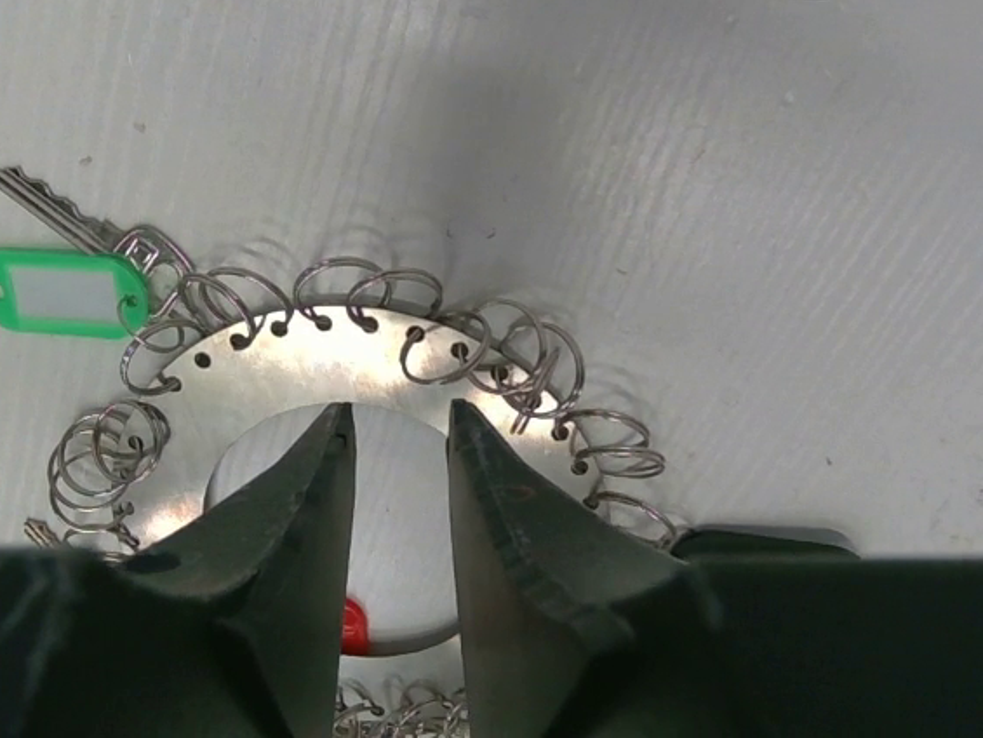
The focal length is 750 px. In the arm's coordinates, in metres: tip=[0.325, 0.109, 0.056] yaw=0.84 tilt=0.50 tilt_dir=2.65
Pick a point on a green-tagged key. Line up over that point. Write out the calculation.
Green-tagged key: pixel (54, 293)
Where the gripper would land: (422, 338)
Error right in the picture ~ -0.094 m
Error up in the picture ~ 0.008 m
Picture right, in the arm's axes = (cos(yaw), sin(yaw)) = (cos(0.84), sin(0.84)) = (0.667, 0.745)
Picture up, in the arm's axes = (-sin(yaw), cos(yaw)) = (-0.745, 0.667)
Move = error right * picture right + error up * picture up = -0.094 * (0.667, 0.745) + 0.008 * (-0.745, 0.667) = (-0.069, -0.065) m
Goal = tip + move = (0.325, 0.109) + (-0.069, -0.065) = (0.256, 0.044) m
Distance to move = sqrt((-0.069)**2 + (-0.065)**2) = 0.095 m
Lined up already (within 0.02 m)? 0.095 >= 0.02, so no
